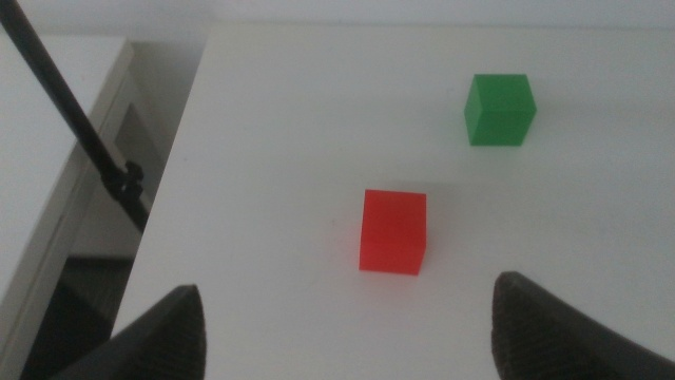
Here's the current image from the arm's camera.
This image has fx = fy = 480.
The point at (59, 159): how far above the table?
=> 2.2 cm.
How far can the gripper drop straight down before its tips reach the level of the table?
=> 24.6 cm.
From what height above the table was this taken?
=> 36.0 cm.
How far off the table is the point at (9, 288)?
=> 2.5 cm.
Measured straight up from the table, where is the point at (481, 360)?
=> 0.0 cm.
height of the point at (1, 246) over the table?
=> 2.5 cm.
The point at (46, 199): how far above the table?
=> 2.3 cm.
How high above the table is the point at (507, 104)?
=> 5.1 cm.
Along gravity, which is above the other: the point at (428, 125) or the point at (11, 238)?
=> The point at (11, 238).
